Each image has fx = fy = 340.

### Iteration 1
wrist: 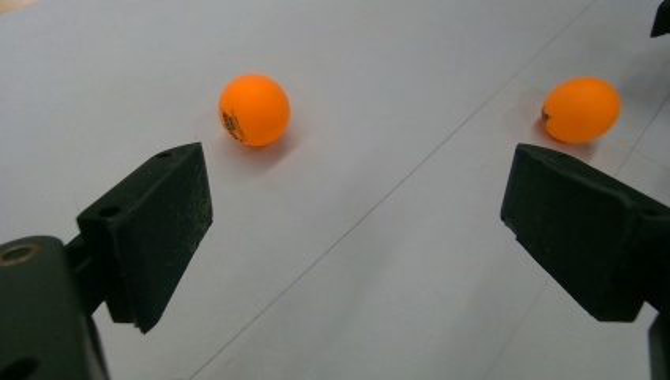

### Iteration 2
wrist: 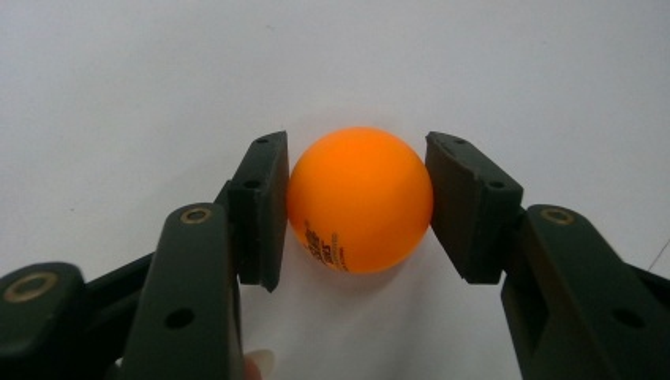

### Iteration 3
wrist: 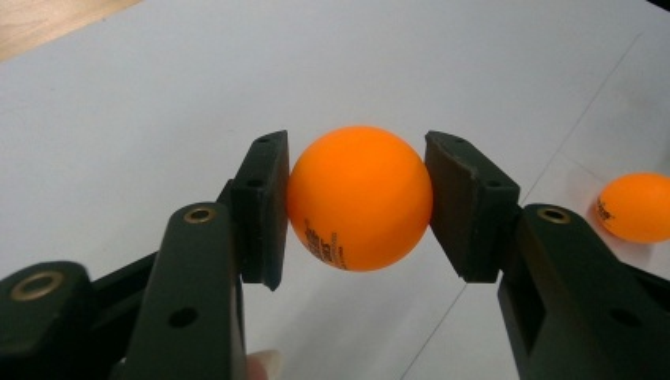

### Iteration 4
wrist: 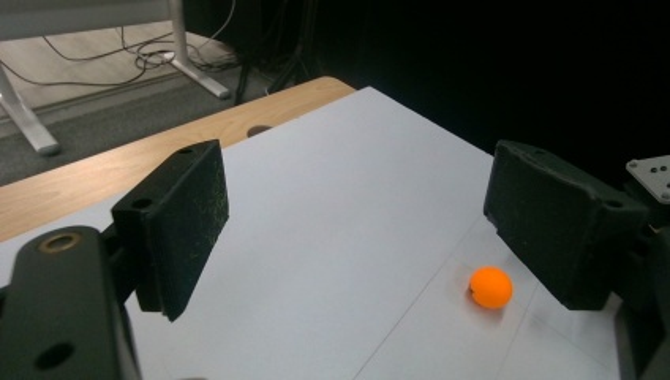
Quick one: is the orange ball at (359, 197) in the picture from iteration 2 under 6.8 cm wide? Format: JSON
{"estimate": true}
